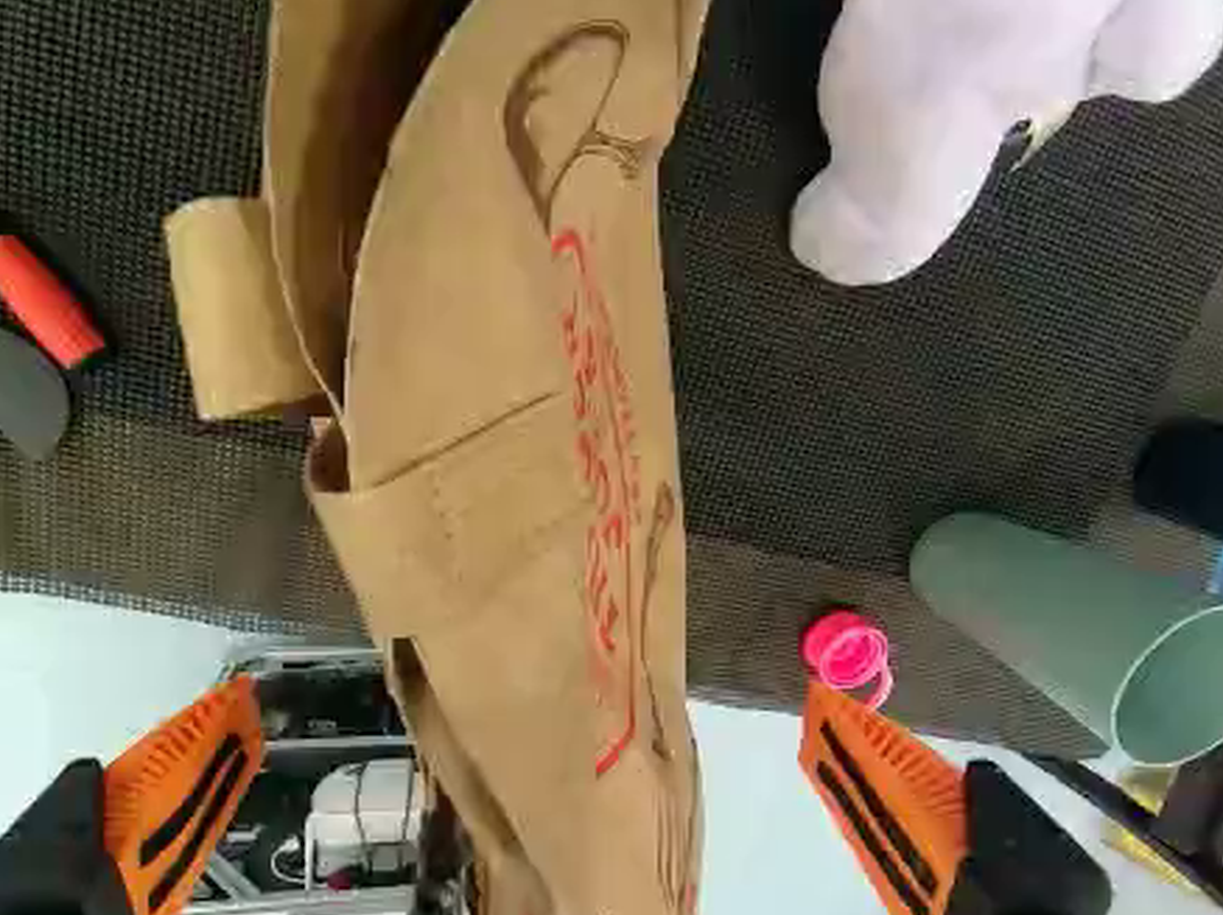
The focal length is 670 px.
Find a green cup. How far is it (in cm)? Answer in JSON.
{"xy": [1174, 681], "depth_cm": 34.7}
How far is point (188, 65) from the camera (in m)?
0.312
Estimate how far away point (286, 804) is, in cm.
77.1
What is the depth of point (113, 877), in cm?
11.5
